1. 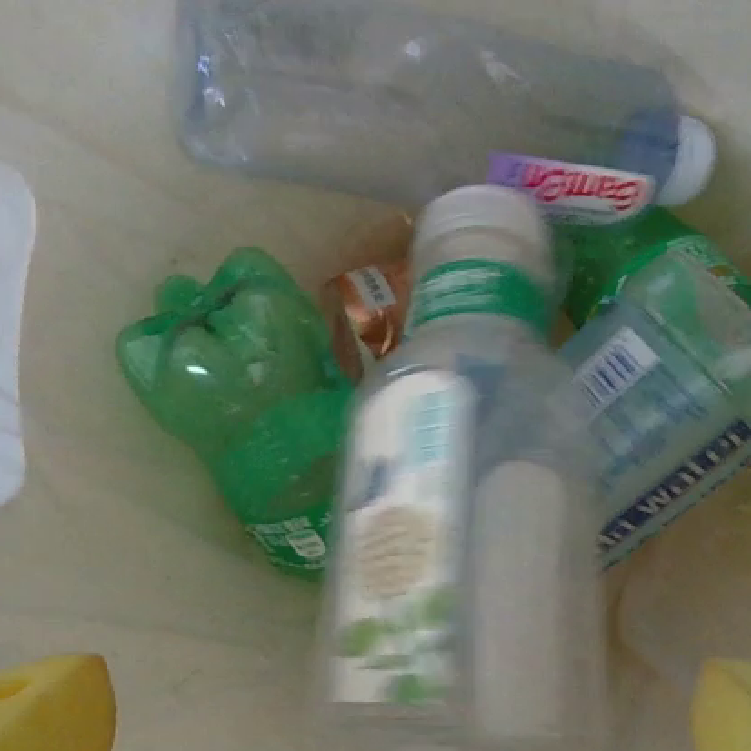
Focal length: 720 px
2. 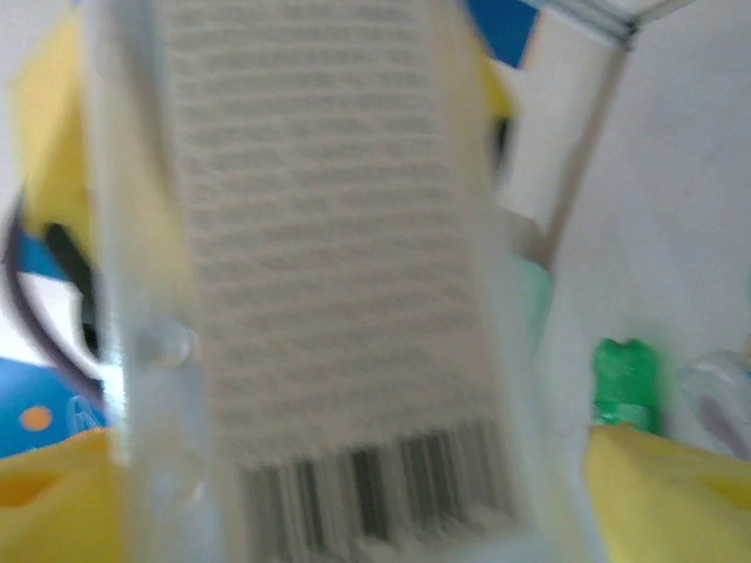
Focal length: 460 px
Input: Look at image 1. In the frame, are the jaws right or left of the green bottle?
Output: Right.
